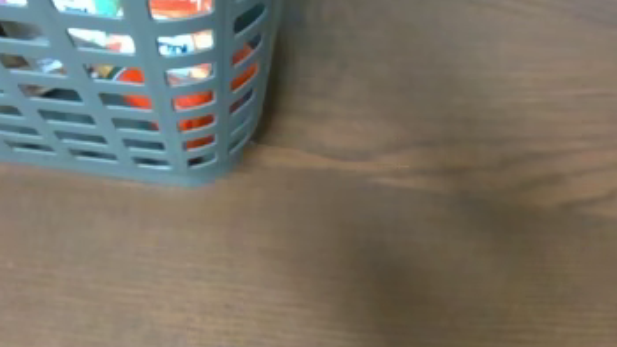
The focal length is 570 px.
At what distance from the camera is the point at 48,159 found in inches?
14.25

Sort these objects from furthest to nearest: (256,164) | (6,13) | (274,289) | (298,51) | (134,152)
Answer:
1. (298,51)
2. (256,164)
3. (274,289)
4. (134,152)
5. (6,13)

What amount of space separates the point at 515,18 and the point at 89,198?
0.37 meters

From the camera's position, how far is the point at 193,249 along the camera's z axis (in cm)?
37.3

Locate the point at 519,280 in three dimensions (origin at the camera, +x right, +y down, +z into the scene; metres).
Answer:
(0.144, 0.073, 0.376)

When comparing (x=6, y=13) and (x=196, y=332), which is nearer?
(x=6, y=13)

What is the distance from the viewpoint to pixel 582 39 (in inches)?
19.32

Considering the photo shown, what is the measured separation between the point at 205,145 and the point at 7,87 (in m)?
0.10

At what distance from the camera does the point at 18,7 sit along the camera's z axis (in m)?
0.22

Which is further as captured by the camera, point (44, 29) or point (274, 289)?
point (274, 289)

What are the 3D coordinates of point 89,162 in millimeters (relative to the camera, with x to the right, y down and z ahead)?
(-131, -6, 356)

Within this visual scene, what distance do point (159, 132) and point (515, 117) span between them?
0.913 feet

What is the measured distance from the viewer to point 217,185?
0.40 meters

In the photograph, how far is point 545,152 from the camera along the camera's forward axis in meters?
0.43

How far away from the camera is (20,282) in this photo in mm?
355

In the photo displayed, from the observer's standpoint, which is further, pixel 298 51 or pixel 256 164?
pixel 298 51

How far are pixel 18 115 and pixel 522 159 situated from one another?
33.3cm

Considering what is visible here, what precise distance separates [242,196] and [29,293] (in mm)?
143

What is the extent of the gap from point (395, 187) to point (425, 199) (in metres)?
0.02

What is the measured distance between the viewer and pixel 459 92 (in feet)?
1.48

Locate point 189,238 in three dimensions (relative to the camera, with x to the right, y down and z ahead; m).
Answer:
(-0.076, 0.043, 0.376)

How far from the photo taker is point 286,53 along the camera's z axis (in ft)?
1.50

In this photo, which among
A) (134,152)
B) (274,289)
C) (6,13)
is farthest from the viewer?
(274,289)
